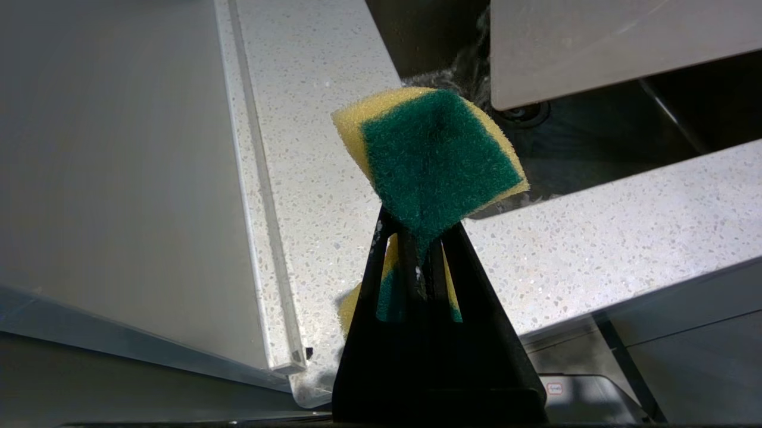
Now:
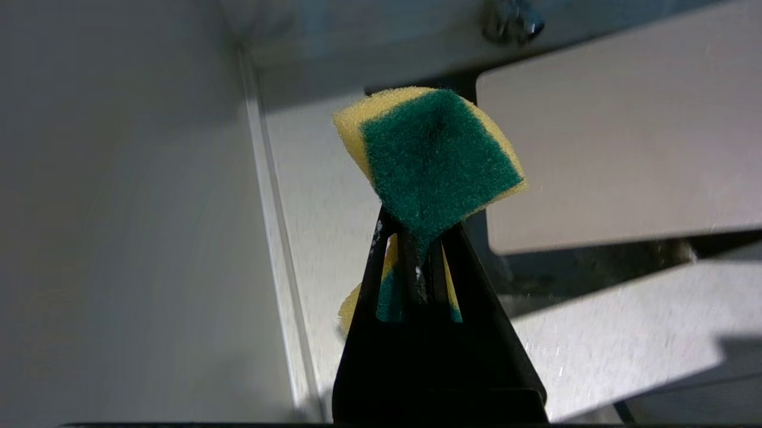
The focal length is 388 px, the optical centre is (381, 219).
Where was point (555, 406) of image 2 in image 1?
[582, 300]
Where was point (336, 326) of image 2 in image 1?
[313, 215]
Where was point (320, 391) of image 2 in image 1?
[292, 286]
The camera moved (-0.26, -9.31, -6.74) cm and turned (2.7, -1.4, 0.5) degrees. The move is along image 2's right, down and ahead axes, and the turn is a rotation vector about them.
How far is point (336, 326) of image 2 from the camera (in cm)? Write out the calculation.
Match in image 1: (313, 215)
Lens distortion: small
Corrected for the turn = (313, 215) rotated by (-2.7, 1.4, -0.5) degrees = (323, 234)
Shift in y = 234 - 326 = -92 px
Pixels from centre = 234 - 219 = 15 px
Depth = (focal length · move down - pixels from centre · move ahead) / shift = (388 · (-9.31) - 15 · (-6.74)) / (-92) = (-3612.28 - (-101.1)) / (-92) = -3511.18 / (-92) = 38.2 cm
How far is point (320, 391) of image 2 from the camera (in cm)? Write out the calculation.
Match in image 1: (292, 286)
Lens distortion: small
Corrected for the turn = (292, 286) rotated by (-2.7, 1.4, -0.5) degrees = (302, 305)
Shift in y = 305 - 391 = -86 px
Pixels from centre = 305 - 219 = 86 px
Depth = (focal length · move down - pixels from centre · move ahead) / shift = (388 · (-9.31) - 86 · (-6.74)) / (-86) = (-3612.28 - (-579.64)) / (-86) = -3032.64 / (-86) = 35.3 cm
